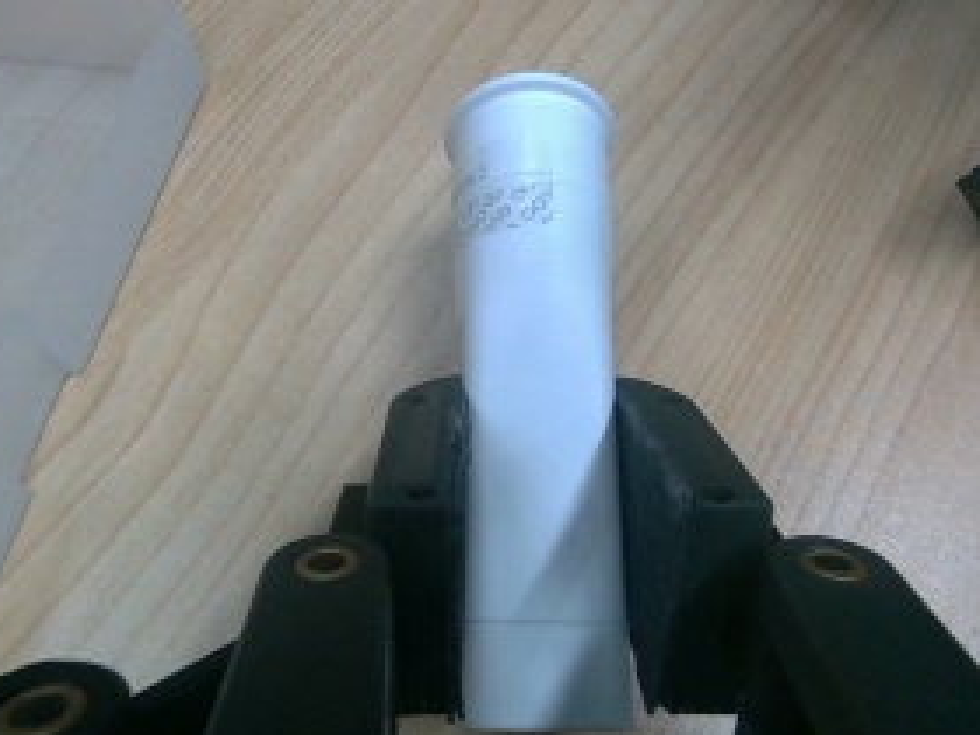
Q1. So how long's the white tube seen at <530, 351>?
A1. It comes to about 8.1 centimeters.

Q2. What is the depth value of the white tube seen at <530, 351>?
A2. Approximately 9.3 centimeters.

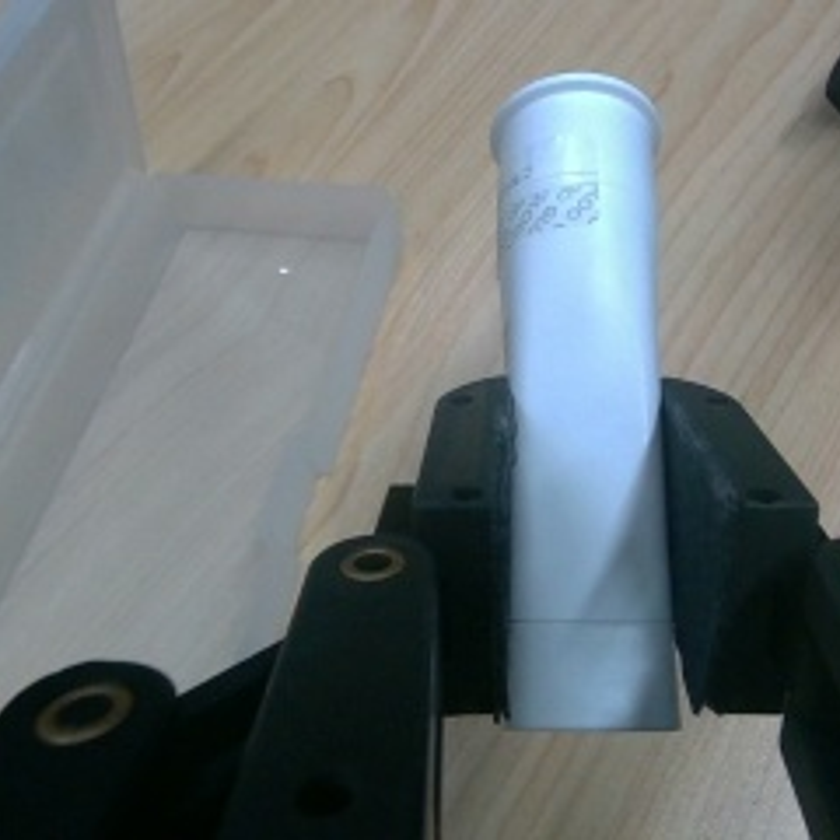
Q3. What is the depth value of the white tube seen at <575, 295>?
A3. Approximately 9.7 centimeters.

